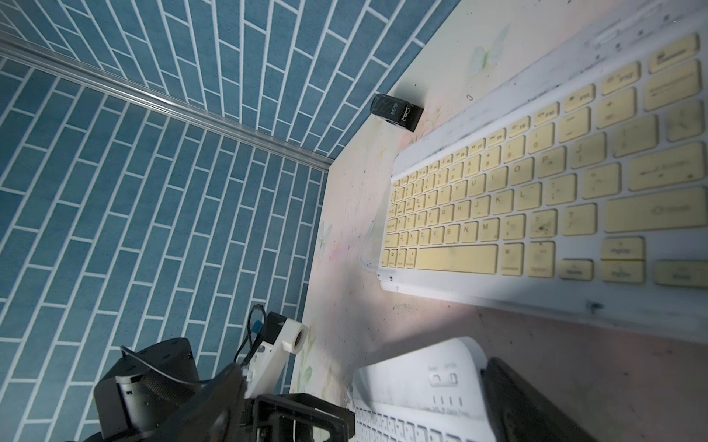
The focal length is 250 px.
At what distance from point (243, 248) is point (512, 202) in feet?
2.032

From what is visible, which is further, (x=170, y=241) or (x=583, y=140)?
(x=170, y=241)

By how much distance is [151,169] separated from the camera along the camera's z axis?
584mm

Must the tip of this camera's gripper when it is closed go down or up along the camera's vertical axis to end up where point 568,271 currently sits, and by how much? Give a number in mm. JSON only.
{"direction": "up", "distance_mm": 31}

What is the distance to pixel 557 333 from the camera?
0.136 meters

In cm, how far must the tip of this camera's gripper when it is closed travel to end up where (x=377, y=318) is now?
21.7

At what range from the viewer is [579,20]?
0.164 meters

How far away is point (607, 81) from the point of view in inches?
4.92

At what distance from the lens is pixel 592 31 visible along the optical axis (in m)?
0.138

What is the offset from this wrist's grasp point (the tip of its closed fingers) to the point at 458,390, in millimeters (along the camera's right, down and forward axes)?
(49, 23, 26)

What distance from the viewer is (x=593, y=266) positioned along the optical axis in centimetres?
11.4

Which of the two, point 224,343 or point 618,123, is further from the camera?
point 224,343

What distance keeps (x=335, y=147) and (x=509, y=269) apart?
618 millimetres

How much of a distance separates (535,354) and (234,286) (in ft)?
2.041

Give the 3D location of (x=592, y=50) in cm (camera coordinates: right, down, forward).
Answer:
(12.8, -9.1, 13.5)

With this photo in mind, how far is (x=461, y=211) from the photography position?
195mm

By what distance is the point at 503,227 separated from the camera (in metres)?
0.160

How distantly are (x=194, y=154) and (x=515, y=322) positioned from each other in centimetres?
73.2

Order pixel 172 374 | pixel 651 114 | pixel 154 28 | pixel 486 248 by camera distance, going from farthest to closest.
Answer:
pixel 154 28
pixel 172 374
pixel 486 248
pixel 651 114

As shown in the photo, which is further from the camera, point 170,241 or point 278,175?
point 278,175

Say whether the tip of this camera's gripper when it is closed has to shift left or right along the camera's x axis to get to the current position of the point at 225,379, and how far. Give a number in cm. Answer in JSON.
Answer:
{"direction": "left", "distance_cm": 4.5}

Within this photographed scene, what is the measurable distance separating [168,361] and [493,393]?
26.1 cm

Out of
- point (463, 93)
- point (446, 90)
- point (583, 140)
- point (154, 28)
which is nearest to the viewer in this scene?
point (583, 140)

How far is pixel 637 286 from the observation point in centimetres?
10.0

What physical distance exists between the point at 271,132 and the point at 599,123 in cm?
68.8

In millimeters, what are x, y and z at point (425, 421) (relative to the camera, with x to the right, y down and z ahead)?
(39, 102, 141)

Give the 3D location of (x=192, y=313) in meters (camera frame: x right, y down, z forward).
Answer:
(-0.376, 0.180, 0.565)
